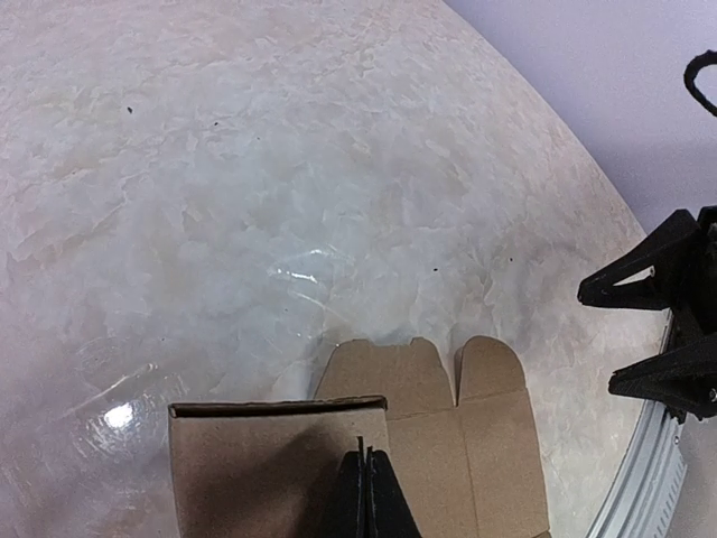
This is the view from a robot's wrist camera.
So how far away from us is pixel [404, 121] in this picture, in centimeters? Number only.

33.6

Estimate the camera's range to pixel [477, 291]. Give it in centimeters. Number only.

28.2

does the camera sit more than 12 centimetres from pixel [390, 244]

yes

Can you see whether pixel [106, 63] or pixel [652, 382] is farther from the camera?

pixel [106, 63]

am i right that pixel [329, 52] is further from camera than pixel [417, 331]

yes

